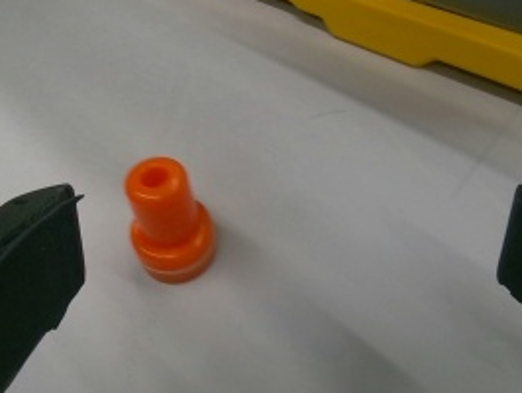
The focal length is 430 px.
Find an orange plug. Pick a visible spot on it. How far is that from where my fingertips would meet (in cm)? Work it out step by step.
Where the fingertips would meet: at (288, 211), depth: about 11.2 cm
Orange plug: at (173, 228), depth: about 12.3 cm
Forward = object depth - fingertip depth = 12.3 - 11.2 = 1.1 cm
Right of the fingertips: about -3.2 cm
Down from the fingertips: about 0.6 cm
Total distance = sqrt(forward^2 + right^2 + down^2) = sqrt(1.1^2 + (-3.2)^2 + 0.6^2) = 3.4 cm
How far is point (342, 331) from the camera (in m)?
0.126
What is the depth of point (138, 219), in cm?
12.1
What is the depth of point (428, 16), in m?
0.192
